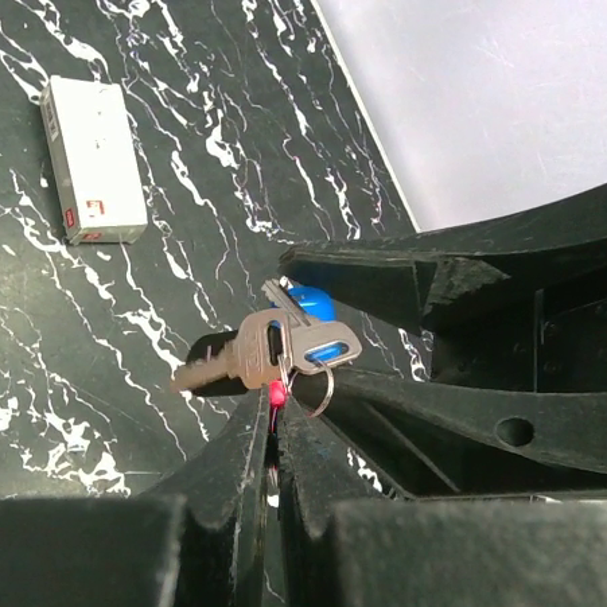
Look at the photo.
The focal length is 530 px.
the white box near (86, 121) how wide
In centimeters, please. About 6.1 centimeters
What's the range from the camera to the white box near (86, 121)? In centimeters, please. About 38.3 centimeters
What length does the white box near (86, 121) have? In centimeters, please. About 11.8 centimeters
